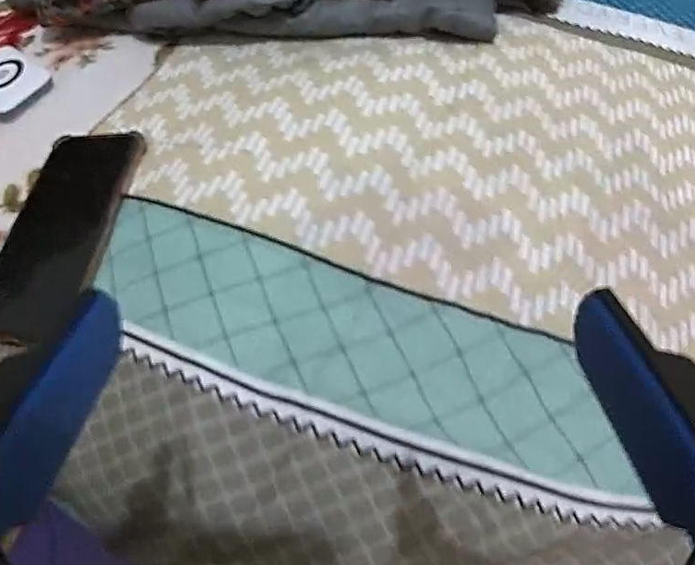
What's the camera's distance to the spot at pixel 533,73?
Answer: Looks like 37.0 centimeters.
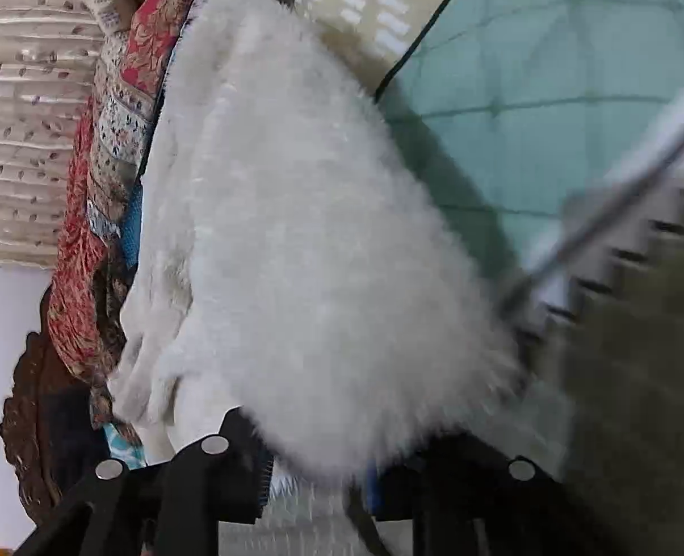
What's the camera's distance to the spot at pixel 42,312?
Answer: Looks like 113.7 centimeters.
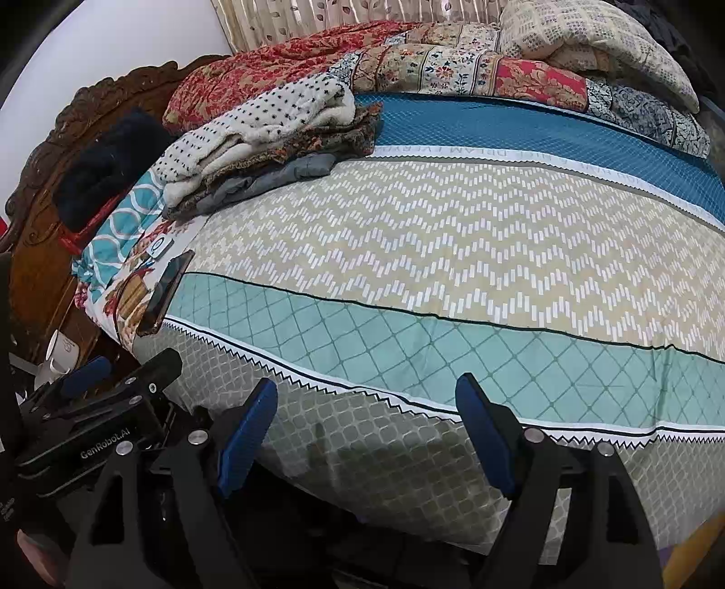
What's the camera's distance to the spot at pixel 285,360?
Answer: Looks like 24.5 centimeters.
